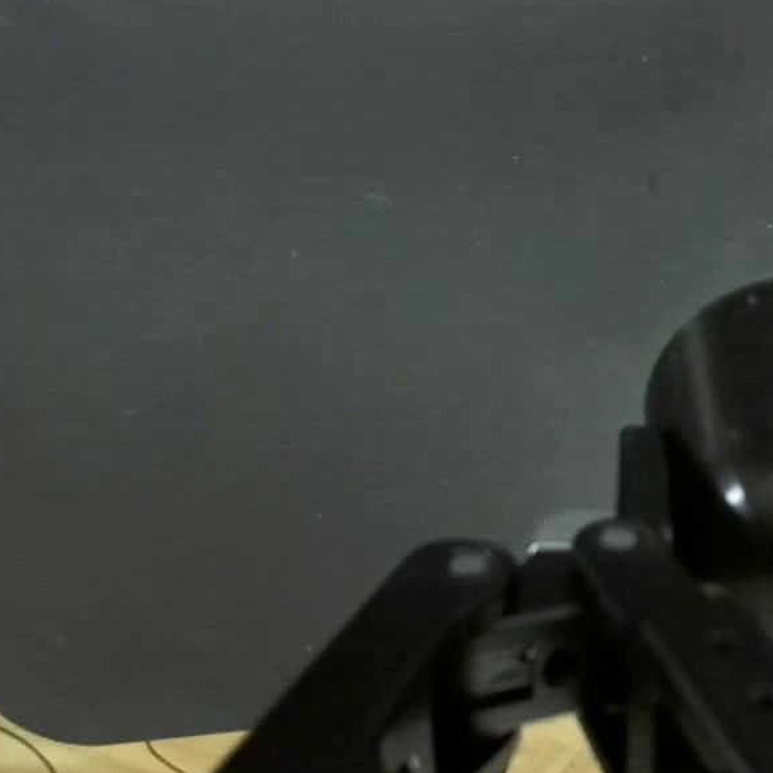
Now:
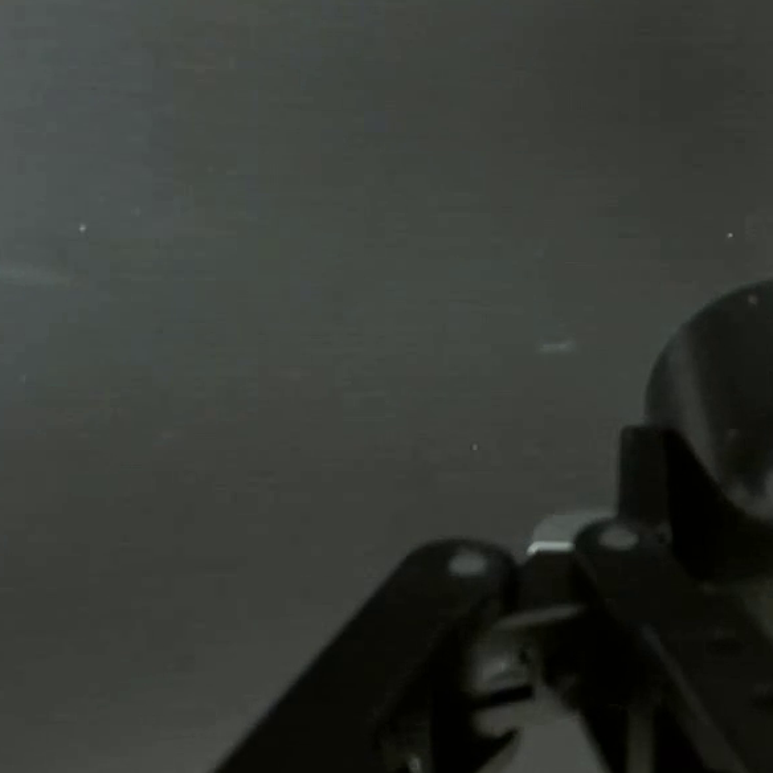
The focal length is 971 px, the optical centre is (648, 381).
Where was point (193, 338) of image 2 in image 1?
[101, 102]
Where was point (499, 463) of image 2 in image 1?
[305, 272]
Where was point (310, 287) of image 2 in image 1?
[208, 94]
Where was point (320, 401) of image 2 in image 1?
[184, 182]
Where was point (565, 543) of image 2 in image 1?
on the gripper
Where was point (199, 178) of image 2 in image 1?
out of view
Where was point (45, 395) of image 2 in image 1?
out of view
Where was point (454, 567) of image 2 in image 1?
on the gripper
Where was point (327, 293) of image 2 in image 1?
[220, 102]
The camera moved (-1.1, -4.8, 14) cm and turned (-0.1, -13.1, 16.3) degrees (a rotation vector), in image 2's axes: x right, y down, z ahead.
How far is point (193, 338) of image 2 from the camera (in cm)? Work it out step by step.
In image 1: (101, 102)
Lens distortion: small
Corrected for the turn = (101, 102) rotated by (0.1, 13.1, -16.3) degrees = (313, 247)
Disparity in x = 313 - 193 = 120 px
Pixels from centre = 313 - 648 = -335 px
Depth = (focal length * move right - pixels from centre * move ahead) / disparity = (971 * (-1.1) - (-335) * 14) / 120 = (-1068.1 - (-4690)) / 120 = 3621.9 / 120 = 30.2 cm
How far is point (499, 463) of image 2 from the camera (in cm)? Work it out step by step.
In image 1: (305, 272)
Lens distortion: small
Corrected for the turn = (305, 272) rotated by (0.1, 13.1, -16.3) degrees = (521, 341)
Disparity in y = 341 - 463 = -122 px
Pixels from centre = 341 - 381 = -40 px
Depth = (focal length * move down - pixels from centre * move ahead) / disparity = (971 * (-4.8) - (-40) * 14) / (-122) = (-4660.8 - (-560)) / (-122) = -4100.8 / (-122) = 33.6 cm
